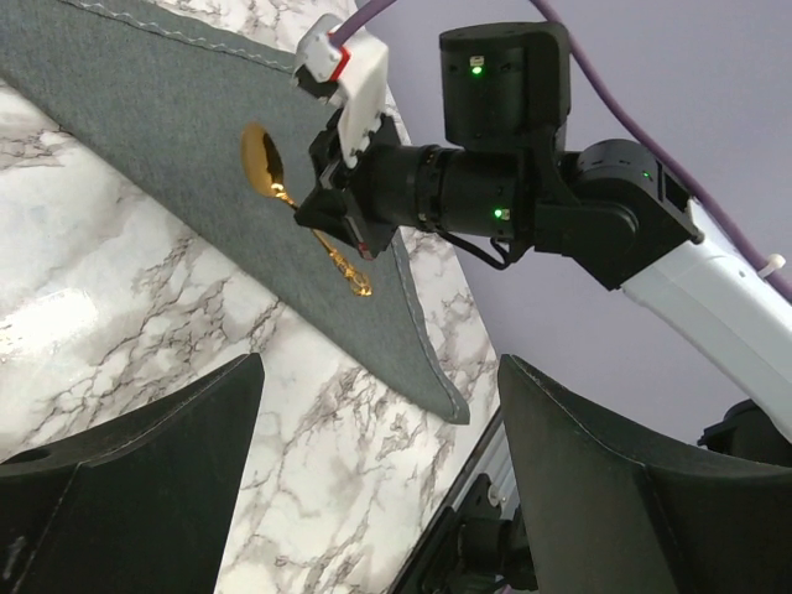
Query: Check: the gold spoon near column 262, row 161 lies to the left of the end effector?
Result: Yes
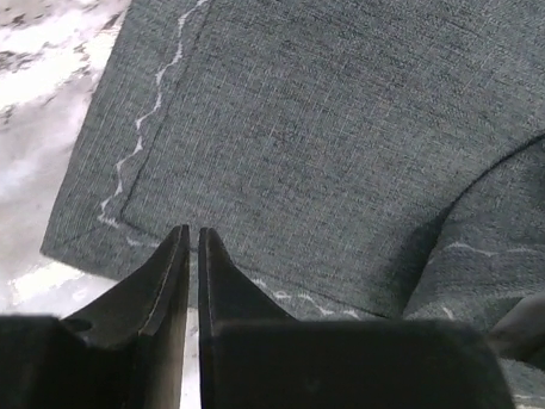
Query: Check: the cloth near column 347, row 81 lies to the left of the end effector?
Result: No
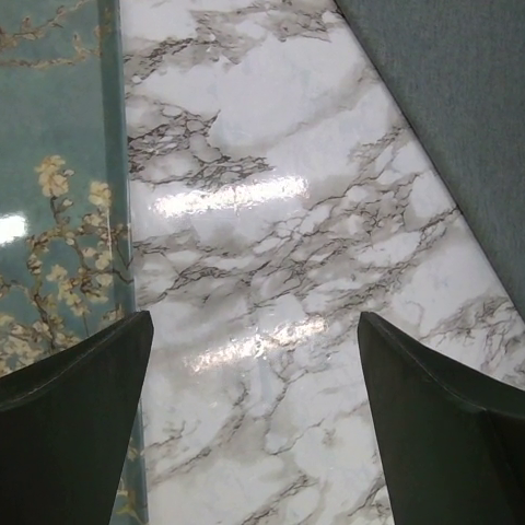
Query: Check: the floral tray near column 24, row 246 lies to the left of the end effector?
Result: Yes
